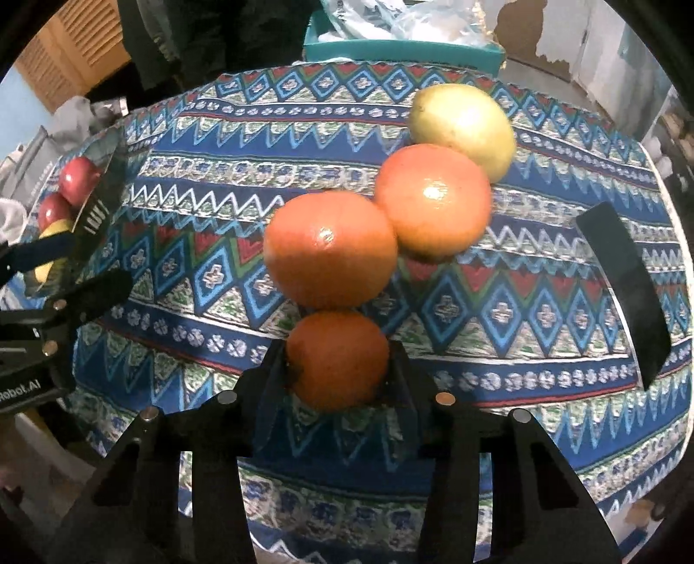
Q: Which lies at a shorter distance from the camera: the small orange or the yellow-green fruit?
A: small orange
